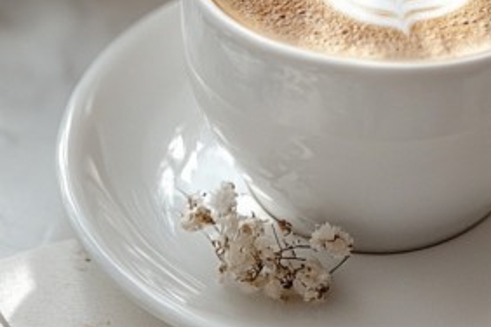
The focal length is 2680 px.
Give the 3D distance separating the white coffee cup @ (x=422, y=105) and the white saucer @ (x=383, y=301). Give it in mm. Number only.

53

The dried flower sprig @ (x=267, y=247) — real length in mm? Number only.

38

